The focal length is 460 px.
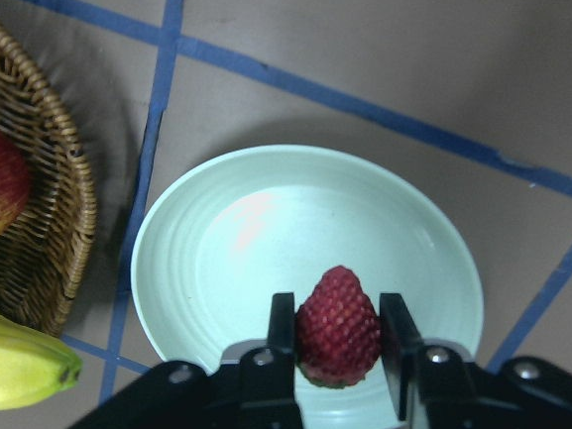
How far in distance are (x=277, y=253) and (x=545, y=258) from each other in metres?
0.149

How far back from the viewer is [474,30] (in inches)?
8.21

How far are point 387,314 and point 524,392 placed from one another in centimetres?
4.9

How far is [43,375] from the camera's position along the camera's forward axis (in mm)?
237

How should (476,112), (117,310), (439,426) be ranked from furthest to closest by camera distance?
(117,310) → (476,112) → (439,426)

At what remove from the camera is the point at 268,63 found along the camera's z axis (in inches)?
9.19

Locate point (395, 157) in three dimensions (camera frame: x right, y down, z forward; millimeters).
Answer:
(57, -30, 240)

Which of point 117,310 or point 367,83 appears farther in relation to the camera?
point 117,310

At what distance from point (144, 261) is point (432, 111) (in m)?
0.178

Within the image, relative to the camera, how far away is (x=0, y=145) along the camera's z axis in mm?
244

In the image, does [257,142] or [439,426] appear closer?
[439,426]

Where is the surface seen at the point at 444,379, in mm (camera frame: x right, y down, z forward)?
(35, 36, 101)

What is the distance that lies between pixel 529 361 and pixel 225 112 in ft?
0.624

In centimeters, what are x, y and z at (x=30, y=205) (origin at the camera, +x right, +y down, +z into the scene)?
(-15.7, -0.6, 29.1)

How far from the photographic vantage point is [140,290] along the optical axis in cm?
27.8

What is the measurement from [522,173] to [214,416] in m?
0.198

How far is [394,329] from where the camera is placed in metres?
0.130

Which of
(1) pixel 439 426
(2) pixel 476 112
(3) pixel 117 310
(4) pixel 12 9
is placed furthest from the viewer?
(3) pixel 117 310

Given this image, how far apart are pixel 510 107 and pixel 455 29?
0.152 ft

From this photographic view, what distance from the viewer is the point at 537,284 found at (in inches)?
10.06

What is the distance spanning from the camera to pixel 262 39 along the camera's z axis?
0.752ft

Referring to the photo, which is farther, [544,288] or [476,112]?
[544,288]

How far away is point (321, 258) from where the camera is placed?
26.8 cm
